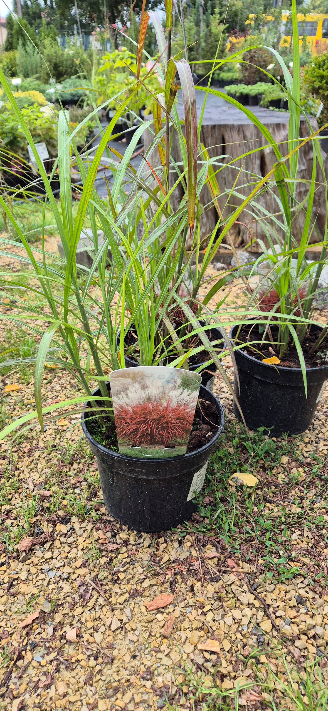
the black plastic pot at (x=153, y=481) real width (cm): 18
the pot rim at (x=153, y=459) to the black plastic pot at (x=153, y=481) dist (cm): 5
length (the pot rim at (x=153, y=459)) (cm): 18
